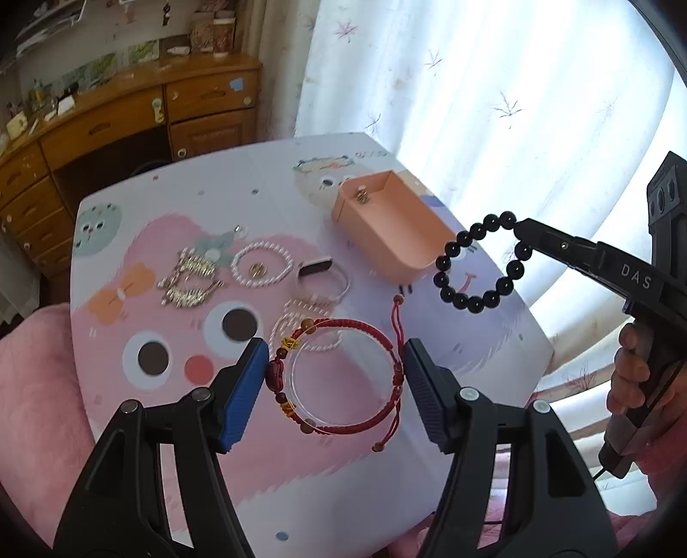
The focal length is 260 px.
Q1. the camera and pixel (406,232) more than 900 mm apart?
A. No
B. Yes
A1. A

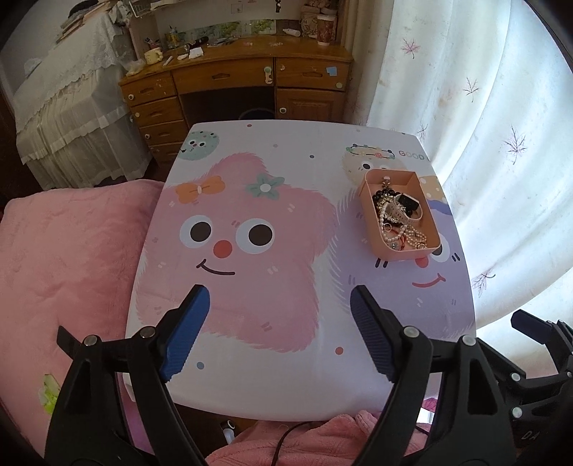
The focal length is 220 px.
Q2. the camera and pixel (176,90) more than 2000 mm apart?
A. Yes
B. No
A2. B

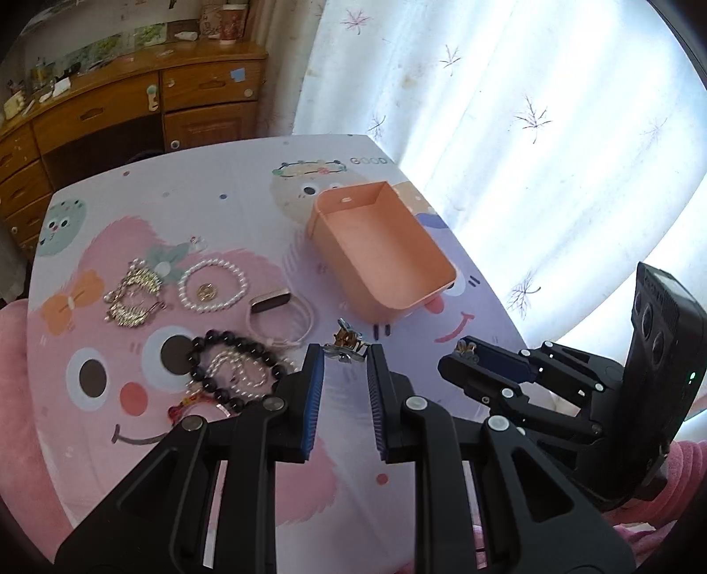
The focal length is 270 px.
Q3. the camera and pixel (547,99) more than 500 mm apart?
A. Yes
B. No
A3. B

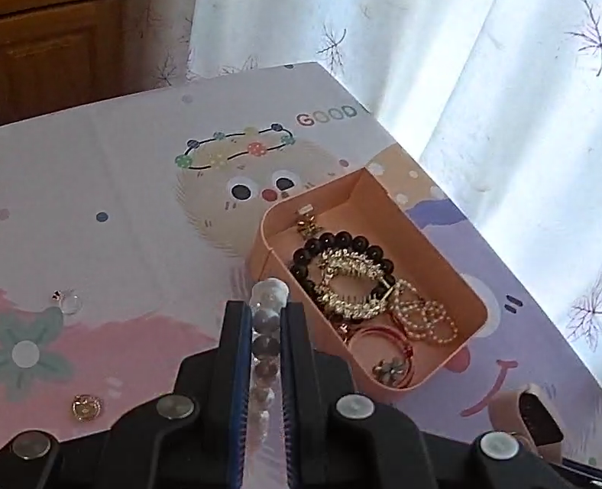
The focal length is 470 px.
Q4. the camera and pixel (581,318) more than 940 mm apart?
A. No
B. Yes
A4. A

